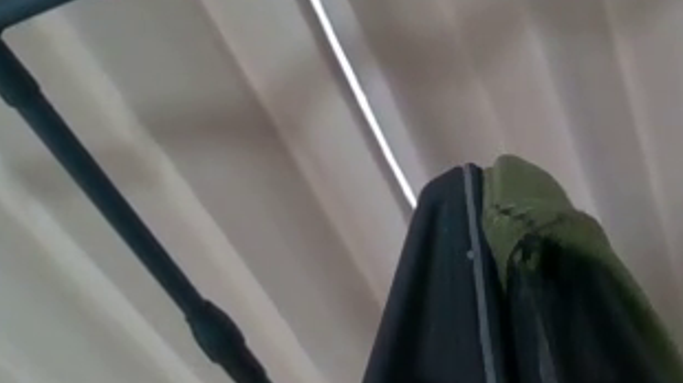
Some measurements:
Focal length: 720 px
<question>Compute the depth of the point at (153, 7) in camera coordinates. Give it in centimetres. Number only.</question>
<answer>75.7</answer>
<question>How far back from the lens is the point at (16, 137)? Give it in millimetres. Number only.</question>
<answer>842</answer>
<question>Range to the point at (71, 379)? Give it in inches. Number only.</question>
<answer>43.7</answer>
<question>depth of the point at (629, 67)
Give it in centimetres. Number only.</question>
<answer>74.7</answer>
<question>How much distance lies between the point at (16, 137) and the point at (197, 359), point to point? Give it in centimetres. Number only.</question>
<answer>40.0</answer>
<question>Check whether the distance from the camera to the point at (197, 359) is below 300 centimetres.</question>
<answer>yep</answer>
